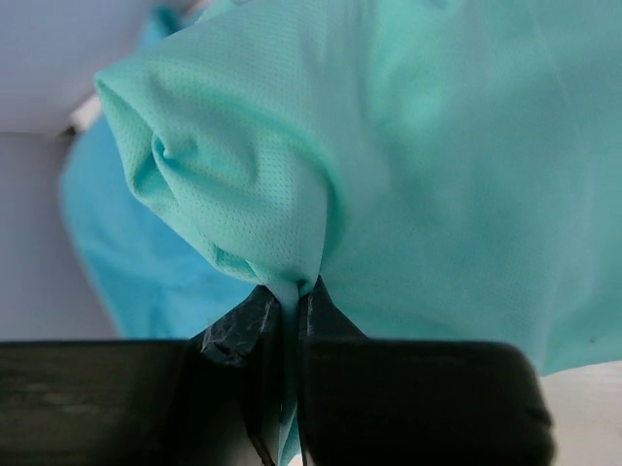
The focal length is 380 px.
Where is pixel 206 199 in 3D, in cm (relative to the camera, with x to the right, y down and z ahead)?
(-2.8, -1.0, 10.2)

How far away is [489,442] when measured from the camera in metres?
0.029

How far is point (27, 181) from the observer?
33.4 cm

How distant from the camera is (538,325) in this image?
16.6cm

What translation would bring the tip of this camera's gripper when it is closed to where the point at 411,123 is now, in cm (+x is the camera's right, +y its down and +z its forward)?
(4.9, -6.4, 1.2)

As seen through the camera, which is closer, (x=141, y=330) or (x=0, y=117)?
(x=141, y=330)

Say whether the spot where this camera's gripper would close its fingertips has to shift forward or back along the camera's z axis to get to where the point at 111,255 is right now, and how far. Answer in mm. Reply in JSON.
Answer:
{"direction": "forward", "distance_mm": 138}

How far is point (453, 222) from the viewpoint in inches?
6.57

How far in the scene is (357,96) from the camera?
0.147 m

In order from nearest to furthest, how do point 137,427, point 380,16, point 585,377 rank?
point 137,427 → point 380,16 → point 585,377

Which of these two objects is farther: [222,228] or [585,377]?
[585,377]

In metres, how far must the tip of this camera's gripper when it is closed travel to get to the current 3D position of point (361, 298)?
0.029

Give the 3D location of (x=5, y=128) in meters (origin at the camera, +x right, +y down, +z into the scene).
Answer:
(-0.267, -0.094, 0.329)

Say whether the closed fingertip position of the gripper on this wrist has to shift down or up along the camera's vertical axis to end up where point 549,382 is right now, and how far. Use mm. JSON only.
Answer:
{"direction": "down", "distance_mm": 63}

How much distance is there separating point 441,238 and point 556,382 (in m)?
0.116

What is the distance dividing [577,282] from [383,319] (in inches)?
3.43

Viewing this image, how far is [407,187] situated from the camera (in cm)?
16.5

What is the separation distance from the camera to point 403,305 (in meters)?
0.162

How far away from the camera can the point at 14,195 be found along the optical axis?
32.2cm

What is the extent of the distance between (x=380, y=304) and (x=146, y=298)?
193mm

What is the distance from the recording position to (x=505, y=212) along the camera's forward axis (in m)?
0.163

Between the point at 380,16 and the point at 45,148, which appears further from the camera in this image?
the point at 45,148

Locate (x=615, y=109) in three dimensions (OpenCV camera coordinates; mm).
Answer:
(121, -51, 150)

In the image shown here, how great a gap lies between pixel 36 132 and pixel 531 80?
398 mm

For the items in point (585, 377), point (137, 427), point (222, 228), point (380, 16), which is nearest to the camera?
point (137, 427)

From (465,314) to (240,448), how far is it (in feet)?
0.422

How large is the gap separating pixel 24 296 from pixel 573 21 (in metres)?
0.394
